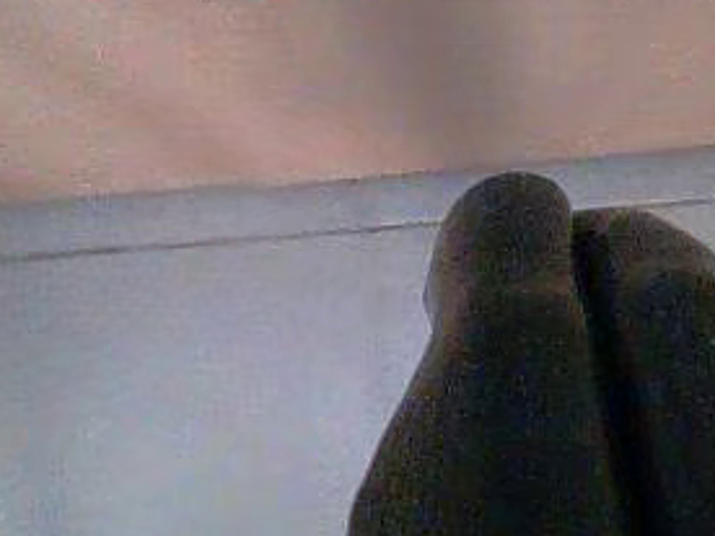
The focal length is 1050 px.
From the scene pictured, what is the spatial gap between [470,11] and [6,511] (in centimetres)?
48.3

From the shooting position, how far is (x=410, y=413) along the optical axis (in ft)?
0.219

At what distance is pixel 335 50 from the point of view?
1.472 ft

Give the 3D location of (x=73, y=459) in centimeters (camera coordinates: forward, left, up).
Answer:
(70.6, 18.3, -12.4)

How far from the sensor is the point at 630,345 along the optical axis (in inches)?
2.73

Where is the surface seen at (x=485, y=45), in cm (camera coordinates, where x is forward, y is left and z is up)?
(45.1, -5.8, 9.9)

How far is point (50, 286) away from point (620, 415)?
27.15 inches

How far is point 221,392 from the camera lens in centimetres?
69.4

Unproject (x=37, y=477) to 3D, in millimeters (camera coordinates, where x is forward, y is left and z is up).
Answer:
(709, 206, -136)

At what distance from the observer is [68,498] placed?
70.5cm

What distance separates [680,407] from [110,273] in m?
0.677

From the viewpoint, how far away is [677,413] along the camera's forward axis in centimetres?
6.3

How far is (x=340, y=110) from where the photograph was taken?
21.68 inches

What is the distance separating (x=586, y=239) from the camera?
3.41 inches

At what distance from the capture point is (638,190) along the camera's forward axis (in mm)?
670

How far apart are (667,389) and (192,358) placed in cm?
64.9
